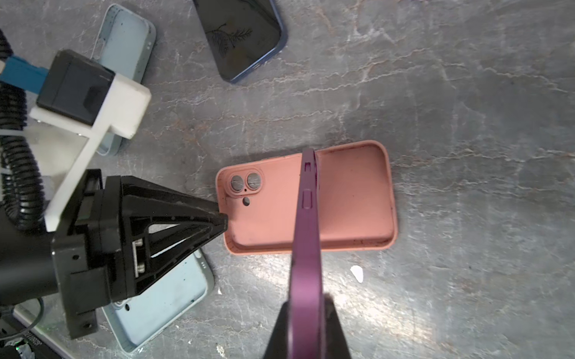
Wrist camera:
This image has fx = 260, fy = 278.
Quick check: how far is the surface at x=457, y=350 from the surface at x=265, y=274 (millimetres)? Around 151 mm.
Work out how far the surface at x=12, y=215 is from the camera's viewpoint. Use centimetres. Around 15.9 cm.
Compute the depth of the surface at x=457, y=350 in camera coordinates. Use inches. Around 6.7 in.
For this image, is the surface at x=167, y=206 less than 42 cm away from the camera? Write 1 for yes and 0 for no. 1
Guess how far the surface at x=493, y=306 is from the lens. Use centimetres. Around 16.1 cm.
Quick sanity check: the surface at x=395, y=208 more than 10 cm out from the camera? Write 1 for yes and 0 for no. 1
